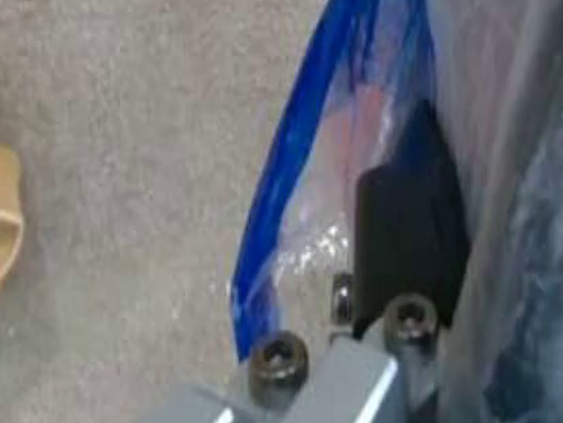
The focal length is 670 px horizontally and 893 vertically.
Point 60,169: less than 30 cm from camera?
nope

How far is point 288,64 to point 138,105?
Around 9.6 cm.

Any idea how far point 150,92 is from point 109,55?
About 2.9 cm apart.

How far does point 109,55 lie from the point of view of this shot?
About 42.0 cm.

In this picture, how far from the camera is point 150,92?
Depth: 42.6 cm.

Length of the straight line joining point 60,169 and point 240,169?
Estimated: 10.7 cm.

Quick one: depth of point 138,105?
Approximately 42.6 cm.

